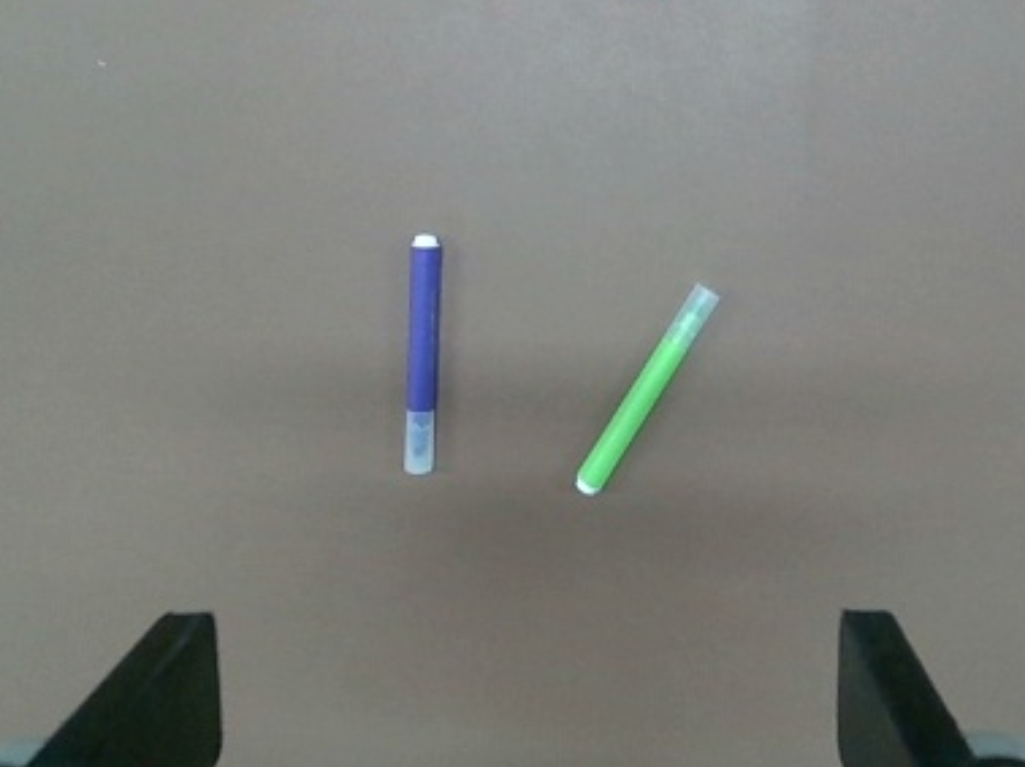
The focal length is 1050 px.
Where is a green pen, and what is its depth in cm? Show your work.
Pixel: (646, 388)
Edge pixels: (582, 492), (710, 290)
Apparent size = √((710 − 582)² + (492 − 290)²) = 239 px
Real size ≈ 13.0 cm
Distance = focal length × real size / apparent size = 1050 × 13.0 / 239 = 57.1 cm
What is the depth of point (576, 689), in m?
0.600
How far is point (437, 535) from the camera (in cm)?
59.4
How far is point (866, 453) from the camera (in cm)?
58.0
